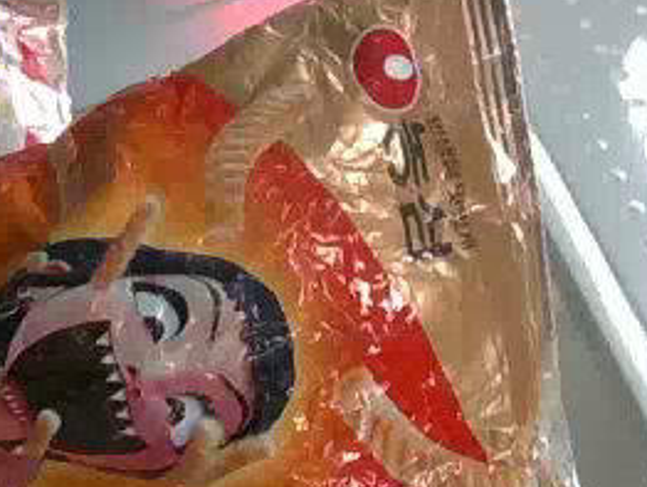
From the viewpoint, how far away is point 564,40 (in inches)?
17.07

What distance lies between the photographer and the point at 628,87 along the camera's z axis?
418mm

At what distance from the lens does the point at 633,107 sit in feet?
1.35

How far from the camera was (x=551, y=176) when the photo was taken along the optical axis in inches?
15.32

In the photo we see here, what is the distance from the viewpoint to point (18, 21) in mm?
420

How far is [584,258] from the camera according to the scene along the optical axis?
1.201 feet

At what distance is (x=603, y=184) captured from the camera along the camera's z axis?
38.7cm
